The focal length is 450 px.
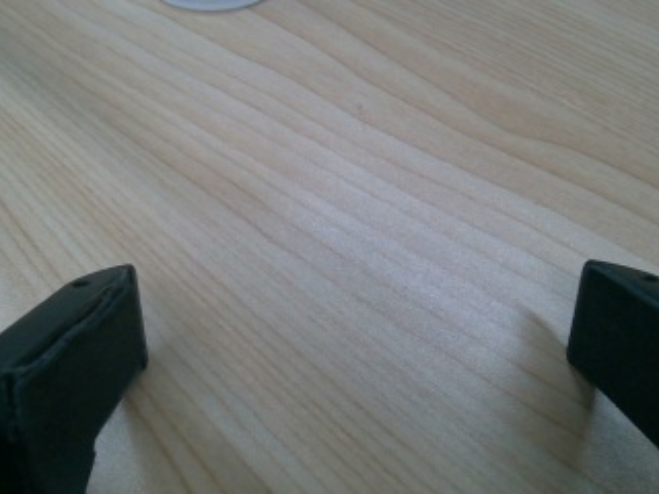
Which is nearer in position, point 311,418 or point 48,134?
point 311,418

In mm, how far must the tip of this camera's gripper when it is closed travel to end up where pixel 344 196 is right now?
20

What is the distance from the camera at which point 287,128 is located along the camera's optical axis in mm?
125

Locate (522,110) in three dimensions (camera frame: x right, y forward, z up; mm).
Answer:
(55, 130, 40)

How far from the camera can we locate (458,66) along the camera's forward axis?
0.14m

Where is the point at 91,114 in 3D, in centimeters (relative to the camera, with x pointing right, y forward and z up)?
(-6.8, 12.6, 3.8)

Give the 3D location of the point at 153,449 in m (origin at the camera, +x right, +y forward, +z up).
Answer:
(-0.035, 0.087, -0.040)

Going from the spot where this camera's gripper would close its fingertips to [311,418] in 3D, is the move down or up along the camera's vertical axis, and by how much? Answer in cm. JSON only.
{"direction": "down", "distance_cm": 2.9}

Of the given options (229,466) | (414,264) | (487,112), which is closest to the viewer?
(229,466)

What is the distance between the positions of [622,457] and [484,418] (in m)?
0.03

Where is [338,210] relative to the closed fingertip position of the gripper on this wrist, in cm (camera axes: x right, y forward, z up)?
(-0.4, 0.1, 1.6)

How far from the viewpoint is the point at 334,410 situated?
0.09 meters

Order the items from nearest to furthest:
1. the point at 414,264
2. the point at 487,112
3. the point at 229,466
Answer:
the point at 229,466, the point at 414,264, the point at 487,112

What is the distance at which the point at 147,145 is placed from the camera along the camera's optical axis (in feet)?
0.40

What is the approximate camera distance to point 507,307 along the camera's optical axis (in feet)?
0.34

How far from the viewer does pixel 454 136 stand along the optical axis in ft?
0.41

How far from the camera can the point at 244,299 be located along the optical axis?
102mm

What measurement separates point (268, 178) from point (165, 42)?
0.206 ft

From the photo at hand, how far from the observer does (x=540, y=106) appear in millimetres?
131

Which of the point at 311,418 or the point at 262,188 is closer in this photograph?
the point at 311,418

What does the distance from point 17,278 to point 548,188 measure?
13.3 centimetres

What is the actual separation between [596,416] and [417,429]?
0.04 metres

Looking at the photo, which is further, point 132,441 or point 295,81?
point 295,81

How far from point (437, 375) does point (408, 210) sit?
0.04 m

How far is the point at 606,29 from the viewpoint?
146 mm

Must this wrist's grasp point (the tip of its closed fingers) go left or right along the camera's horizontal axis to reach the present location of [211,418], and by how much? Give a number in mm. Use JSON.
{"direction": "left", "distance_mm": 30}

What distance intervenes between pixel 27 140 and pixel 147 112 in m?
0.03
